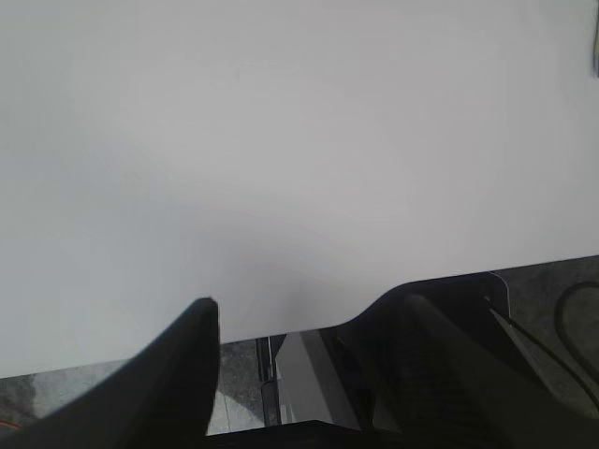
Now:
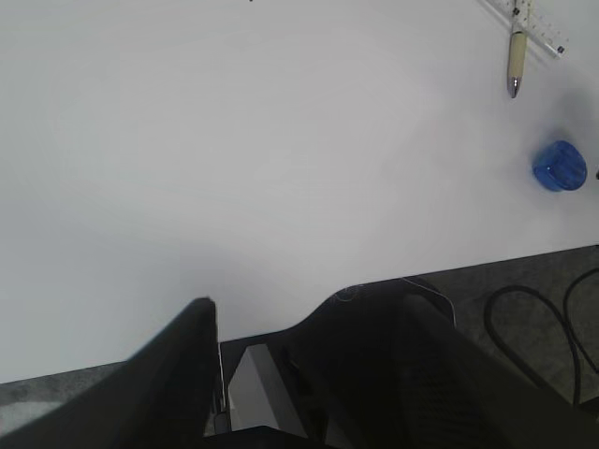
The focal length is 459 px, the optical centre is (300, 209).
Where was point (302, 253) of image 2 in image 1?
[361, 248]
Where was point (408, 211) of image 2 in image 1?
[476, 204]
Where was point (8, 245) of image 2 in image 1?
[72, 236]
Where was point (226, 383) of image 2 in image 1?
[274, 354]
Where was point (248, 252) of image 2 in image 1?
[305, 245]
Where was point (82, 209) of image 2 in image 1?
[141, 200]
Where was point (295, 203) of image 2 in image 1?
[354, 195]
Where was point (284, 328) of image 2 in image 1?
[342, 323]
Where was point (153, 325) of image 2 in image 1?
hidden
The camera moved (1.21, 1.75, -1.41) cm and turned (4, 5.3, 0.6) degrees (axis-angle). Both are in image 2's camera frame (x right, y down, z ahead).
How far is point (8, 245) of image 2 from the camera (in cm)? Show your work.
Match in image 1: (72, 236)
Lens distortion: small
Corrected for the turn = (72, 236) rotated by (-4, -5.3, -0.6) degrees = (15, 273)
Parallax in y = 273 - 245 = 28 px
Pixels from centre = 273 - 209 = 64 px
Depth = (focal length * move down - pixels from centre * move ahead) / parallax = (459 * 1.75 - 64 * (-1.41)) / 28 = (803.25 - (-90.24)) / 28 = 893.49 / 28 = 31.9 cm
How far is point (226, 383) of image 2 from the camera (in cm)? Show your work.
Match in image 1: (274, 354)
Lens distortion: small
Corrected for the turn = (274, 354) rotated by (-4, -5.3, -0.6) degrees = (232, 392)
Parallax in y = 392 - 383 = 9 px, too small to triangulate
Estimated depth ≈ 113.9 cm
